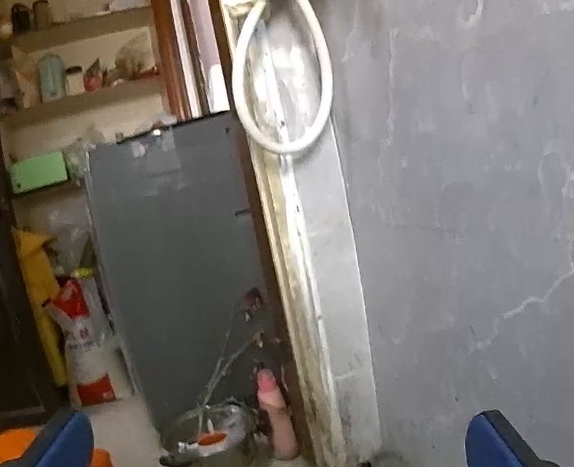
Q: Could you check if pixel (479, 355) is closer to the camera than 1 ft? Yes or no?
A: no
Q: How far is it from pixel (73, 166) over to pixel (193, 193), in feet?
A: ~2.9 ft
Q: Find the depth of pixel (73, 166). In feet, please.
A: ~5.6 ft
Q: please estimate depth for pixel (57, 76)
In feet, please.
A: ~5.8 ft
Q: Estimate the camera's range to pixel (205, 34). In feet, please.
A: ~5.3 ft
